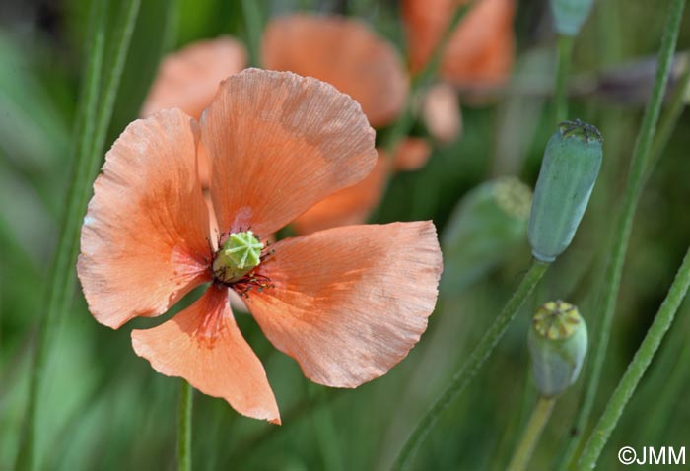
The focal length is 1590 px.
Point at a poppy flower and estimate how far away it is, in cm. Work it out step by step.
Position in the image: (251, 199)
Endpoints: (103, 167), (423, 326)
Size in the image = sqrt((423 - 103)^2 + (326 - 167)^2) = 357 px
Actual size: about 4.6 cm
Depth = focal length * actual size / size in the image = 1590 * 4.6 / 357 = 20.5 cm
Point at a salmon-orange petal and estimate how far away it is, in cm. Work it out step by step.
Position in the image: (144, 224)
Endpoints: (118, 326), (168, 111)
Size in the image = sqrt((168 - 118)^2 + (326 - 111)^2) = 221 px
Actual size: about 2.7 cm
Depth = focal length * actual size / size in the image = 1590 * 2.7 / 221 = 19.4 cm
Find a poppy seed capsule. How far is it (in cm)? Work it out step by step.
Position in the image: (564, 187)
Endpoints: (541, 261), (583, 122)
Size in the image = sqrt((583 - 541)^2 + (261 - 122)^2) = 145 px
Actual size: about 1.8 cm
Depth = focal length * actual size / size in the image = 1590 * 1.8 / 145 = 19.7 cm
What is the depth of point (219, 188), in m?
0.22
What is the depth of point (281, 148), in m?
0.21
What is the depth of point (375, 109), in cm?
31.7
